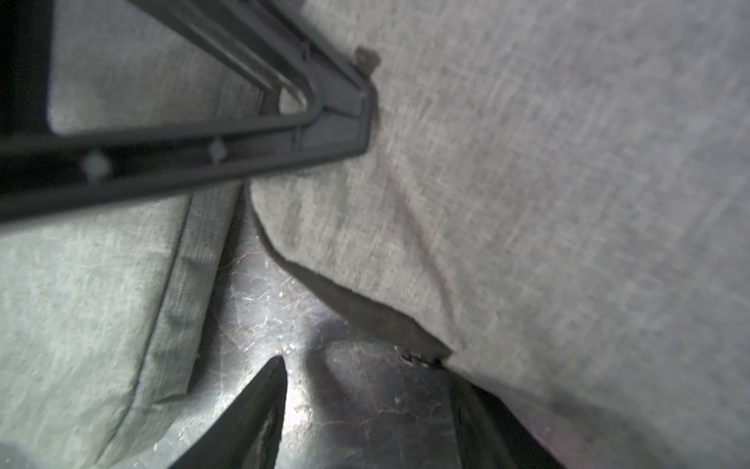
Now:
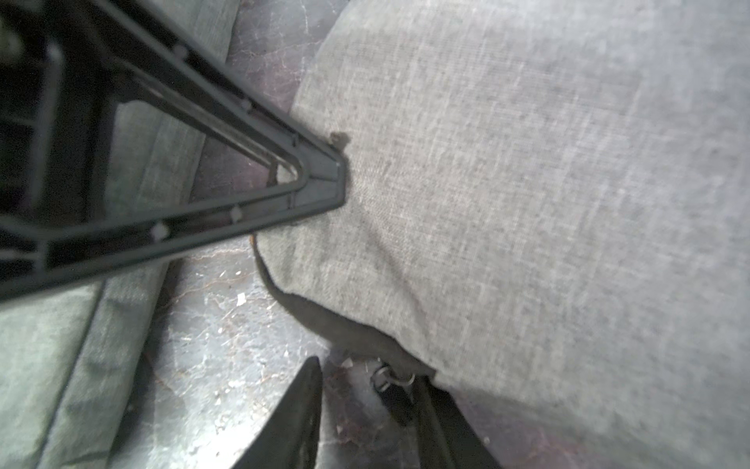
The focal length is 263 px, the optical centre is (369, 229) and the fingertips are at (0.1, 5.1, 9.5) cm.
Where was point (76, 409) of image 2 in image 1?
[161, 356]
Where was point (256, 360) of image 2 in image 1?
[317, 326]
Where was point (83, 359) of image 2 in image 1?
[164, 312]
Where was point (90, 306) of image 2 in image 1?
[169, 263]
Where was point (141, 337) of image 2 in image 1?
[209, 294]
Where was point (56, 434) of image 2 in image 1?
[146, 377]
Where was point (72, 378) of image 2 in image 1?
[156, 329]
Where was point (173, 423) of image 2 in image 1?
[237, 374]
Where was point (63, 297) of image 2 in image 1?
[145, 252]
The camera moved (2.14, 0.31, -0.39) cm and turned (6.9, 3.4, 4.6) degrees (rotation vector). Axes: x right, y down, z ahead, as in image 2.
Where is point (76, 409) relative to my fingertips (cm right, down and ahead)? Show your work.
Match in image 1: (161, 356)
Lens distortion: small
Without the rotation = (161, 356) rotated by (-6.9, -3.4, -4.6) degrees = (131, 426)
Shift in x = 131 − 76 = 55 px
Pixels from centre = 131 − 369 = -238 px
Depth = (focal length × move right − pixels from centre × move ahead) / shift = (263 × 2.14 − (-238) × (-0.39)) / 55 = (562.82 − 92.82) / 55 = 470 / 55 = 8.5 cm
Right of the camera ≈ -9.4 cm
Down from the camera ≈ 5.5 cm
From the fingertips = (right, down, depth) − fingertips = (-9.4, 5.5, 8.5) − (0.1, 5.1, 9.5) = (-9.5, 0.4, -1.0) cm
Would closing now pinch that exact spot? no
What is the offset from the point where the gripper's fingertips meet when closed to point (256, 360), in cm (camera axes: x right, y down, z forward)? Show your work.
Match in image 1: (317, 326)
Lens distortion: small
Without the rotation = (317, 326) rotated by (-6.9, -3.4, -4.6) degrees = (307, 370)
Shift in x = 307 − 256 = 51 px
Pixels from centre = 307 − 369 = -62 px
Depth = (focal length × move right − pixels from centre × move ahead) / shift = (263 × 2.14 − (-62) × (-0.39)) / 51 = (562.82 − 24.18) / 51 = 538.64 / 51 = 10.6 cm
Right of the camera ≈ -4.5 cm
Down from the camera ≈ 4.9 cm
From the fingertips = (right, down, depth) − fingertips = (-4.5, 4.9, 10.6) − (0.1, 5.1, 9.5) = (-4.6, -0.2, 1.1) cm
Would closing now pinch that exact spot? maybe
